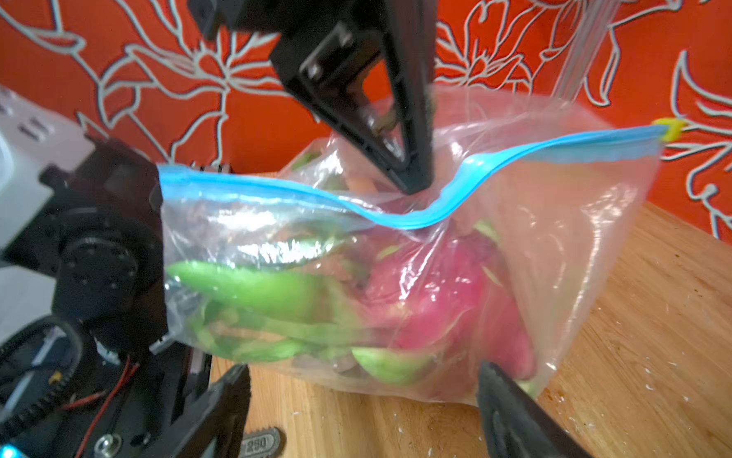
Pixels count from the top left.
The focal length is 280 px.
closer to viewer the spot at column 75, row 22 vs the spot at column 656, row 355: The spot at column 656, row 355
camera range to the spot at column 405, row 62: 11 centimetres
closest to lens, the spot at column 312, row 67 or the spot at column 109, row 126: The spot at column 312, row 67
